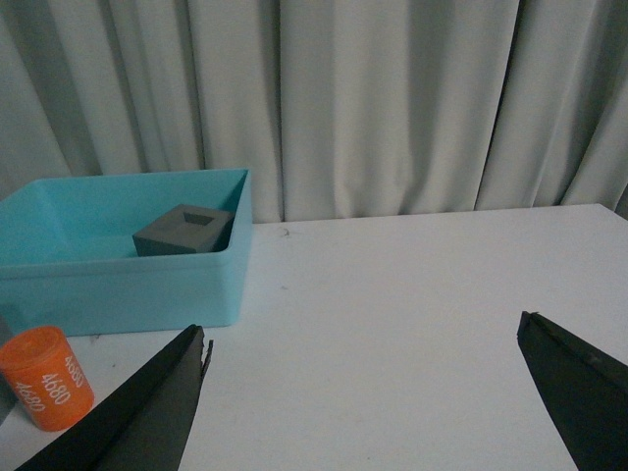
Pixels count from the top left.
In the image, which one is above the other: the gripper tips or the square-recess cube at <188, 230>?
the square-recess cube at <188, 230>
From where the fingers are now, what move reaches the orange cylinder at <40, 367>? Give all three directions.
22.2 centimeters left, 16.8 centimeters down and 13.5 centimeters forward
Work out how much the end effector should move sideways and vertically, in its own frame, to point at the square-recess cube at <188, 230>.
15.9 centimeters left and 15.3 centimeters down
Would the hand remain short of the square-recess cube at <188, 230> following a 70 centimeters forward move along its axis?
no
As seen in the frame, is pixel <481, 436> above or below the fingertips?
below
